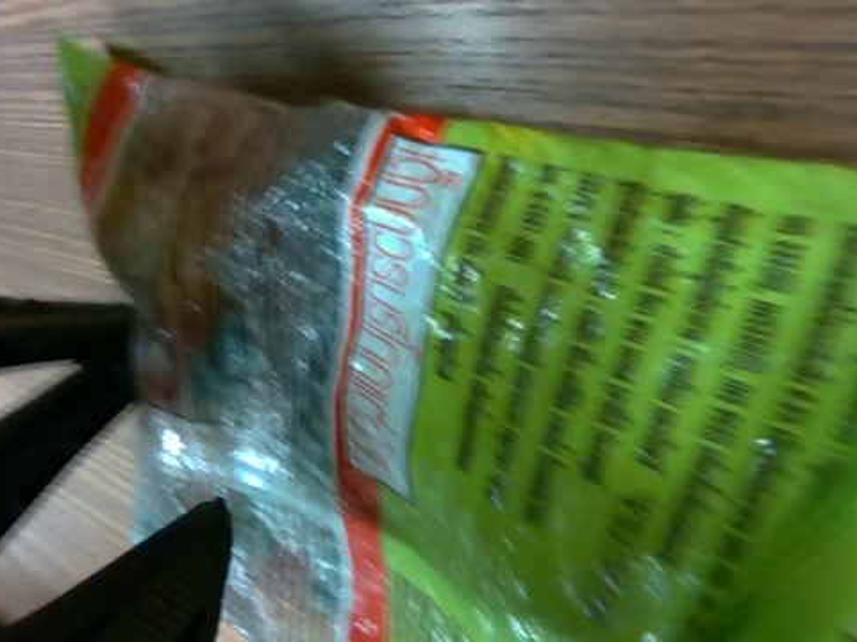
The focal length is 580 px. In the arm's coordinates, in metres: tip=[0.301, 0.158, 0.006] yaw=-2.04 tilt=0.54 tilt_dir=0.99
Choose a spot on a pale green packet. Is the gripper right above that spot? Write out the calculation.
Pale green packet: pixel (661, 373)
Spot straight below the gripper: (429, 529)
Gap right in the picture ≈ 0.030 m
Gap up in the picture ≈ 0.033 m
Picture right, in the arm's axes = (cos(yaw), sin(yaw)) = (cos(-2.04), sin(-2.04)) = (-0.452, -0.892)
Picture up, in the arm's axes = (-sin(yaw), cos(yaw)) = (0.892, -0.452)
Move = gap right × picture right + gap up × picture up = 0.030 × (-0.452, -0.892) + 0.033 × (0.892, -0.452) = (0.016, -0.042) m
Goal = tip + move = (0.301, 0.158) + (0.016, -0.042) = (0.317, 0.116) m
Distance to move = √(0.016² + (-0.042)²) = 0.045 m
Lined up (within 0.02 m)? 0.045 ≥ 0.02, so no
